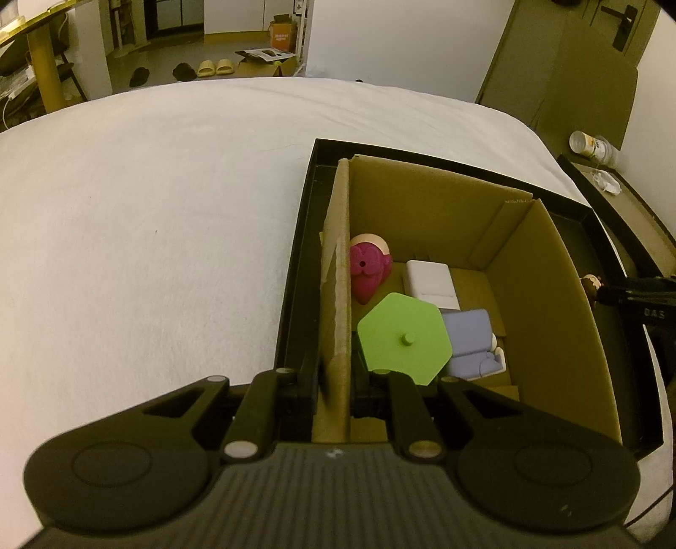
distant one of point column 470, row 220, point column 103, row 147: point column 103, row 147
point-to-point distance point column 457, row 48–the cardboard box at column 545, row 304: 157.5cm
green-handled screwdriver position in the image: no green-handled screwdriver visible
